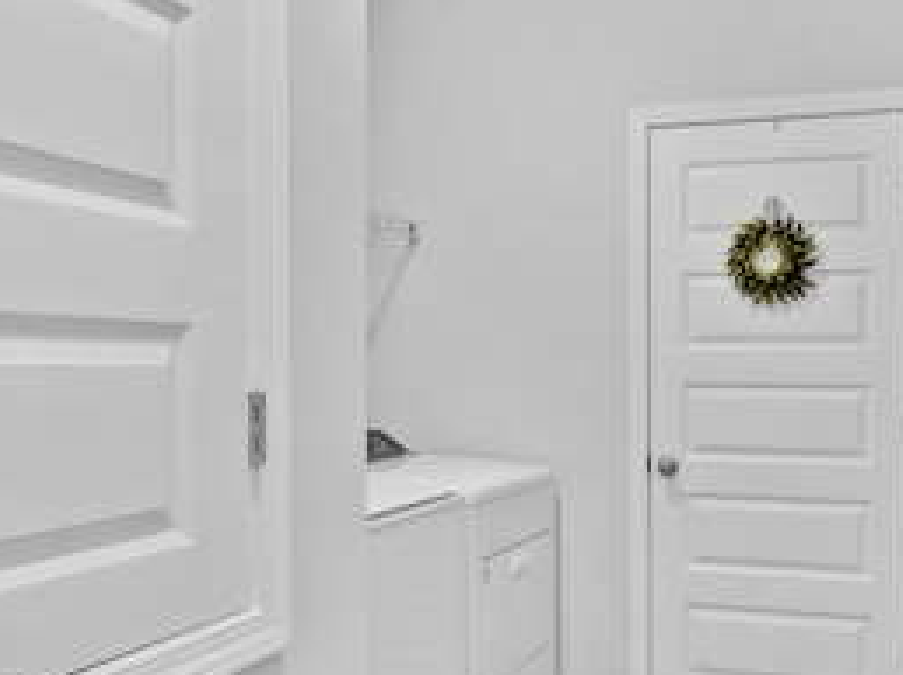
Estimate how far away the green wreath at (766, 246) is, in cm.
349.6
